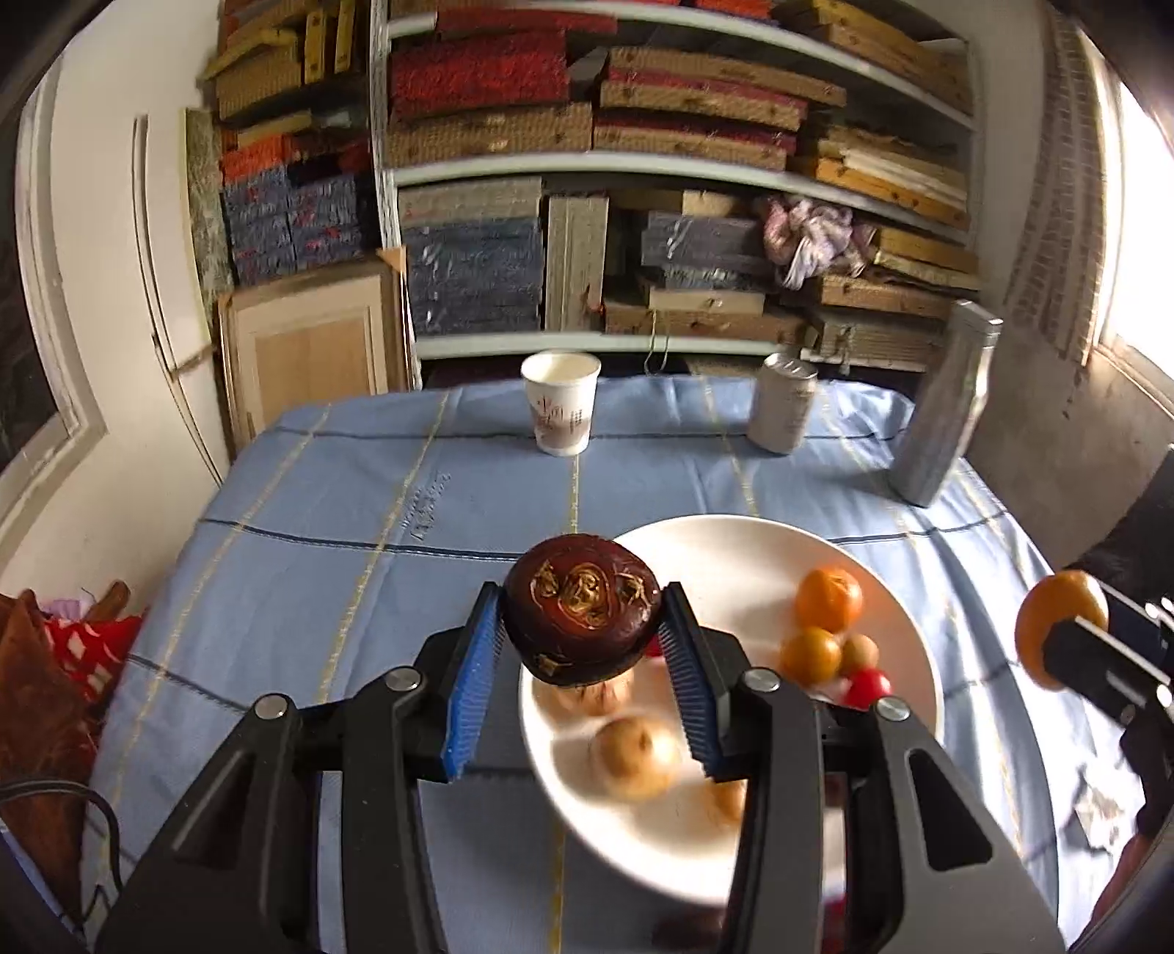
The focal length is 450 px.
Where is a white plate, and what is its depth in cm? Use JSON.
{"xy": [739, 571], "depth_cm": 30.6}
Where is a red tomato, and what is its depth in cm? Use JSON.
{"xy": [870, 684], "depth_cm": 20.6}
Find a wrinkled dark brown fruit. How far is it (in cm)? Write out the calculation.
Location: (580, 597)
Edges: (505, 609), (658, 609)
Apparent size = 658 - 505 = 153 px
True size ≈ 3.8 cm
Distance from the camera = focal length · true size / apparent size = 450 · 3.8 / 153 = 11.2 cm
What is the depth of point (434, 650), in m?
0.089
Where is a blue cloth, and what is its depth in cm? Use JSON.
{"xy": [356, 531], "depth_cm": 35.1}
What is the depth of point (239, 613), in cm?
27.0
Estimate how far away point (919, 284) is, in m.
1.009
